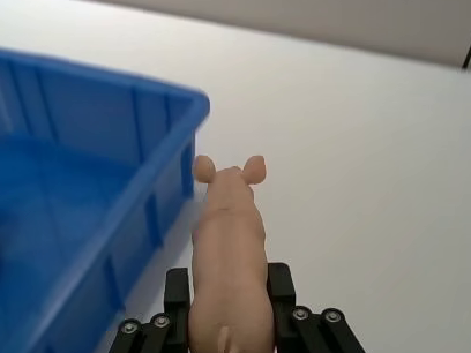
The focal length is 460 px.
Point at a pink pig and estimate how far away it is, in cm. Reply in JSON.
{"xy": [231, 315], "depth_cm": 14.7}
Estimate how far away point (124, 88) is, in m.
0.295
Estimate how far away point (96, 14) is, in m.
0.541
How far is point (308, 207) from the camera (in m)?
0.313
